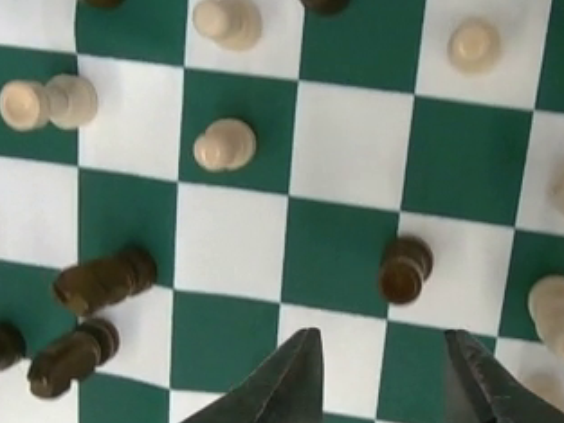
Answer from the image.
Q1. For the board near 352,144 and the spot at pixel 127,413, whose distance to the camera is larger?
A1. The spot at pixel 127,413 is deeper.

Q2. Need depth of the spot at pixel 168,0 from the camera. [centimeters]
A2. 23.4 centimeters or so.

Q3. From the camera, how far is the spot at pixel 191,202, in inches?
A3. 9.6 inches or so.

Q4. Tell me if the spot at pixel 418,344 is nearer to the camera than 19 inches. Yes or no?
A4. Yes

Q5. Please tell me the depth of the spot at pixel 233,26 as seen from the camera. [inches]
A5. Somewhere near 8.2 inches.

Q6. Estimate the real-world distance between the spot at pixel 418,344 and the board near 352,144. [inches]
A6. About 2.8 inches.

